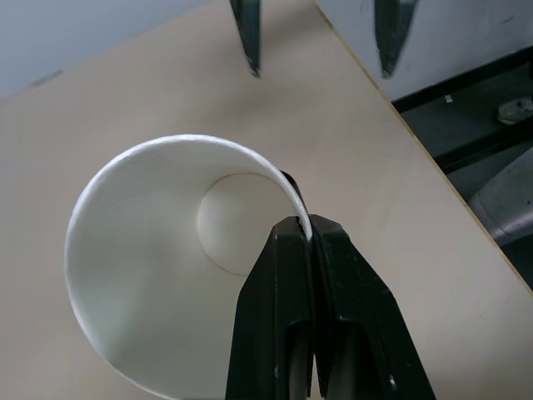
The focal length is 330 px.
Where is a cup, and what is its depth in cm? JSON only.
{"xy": [172, 221], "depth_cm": 14.0}
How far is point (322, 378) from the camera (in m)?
0.068
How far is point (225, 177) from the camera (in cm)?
14.9
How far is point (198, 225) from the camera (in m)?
0.156
